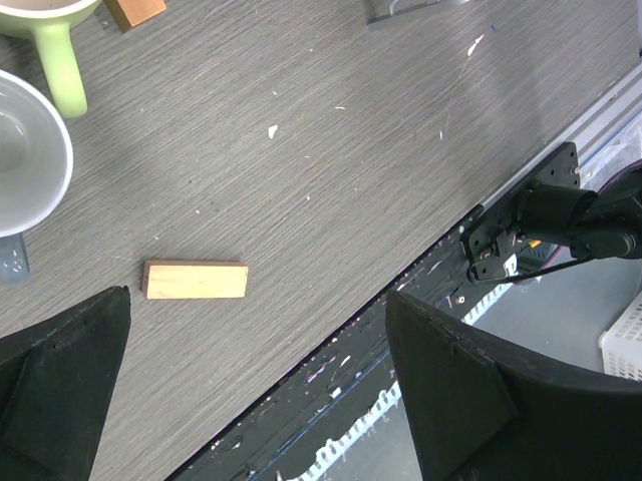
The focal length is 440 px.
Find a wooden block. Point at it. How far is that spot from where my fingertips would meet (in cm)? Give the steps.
Where the fingertips would meet: at (256, 295), depth ≈ 14.9 cm
Wooden block: at (177, 280), depth ≈ 30.1 cm
Forward = object depth − fingertip depth = 30.1 − 14.9 = 15.2 cm
Right of the fingertips ≈ -5.8 cm
Down from the fingertips ≈ 0.8 cm
Straight-line distance = √(forward² + right² + down²) = √(15.2² + (-5.8)² + 0.8²) = 16.3 cm
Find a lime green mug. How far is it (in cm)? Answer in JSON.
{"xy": [37, 20], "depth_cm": 16.0}
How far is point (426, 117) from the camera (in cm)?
39.7
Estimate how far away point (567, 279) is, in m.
0.587
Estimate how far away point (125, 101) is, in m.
0.272
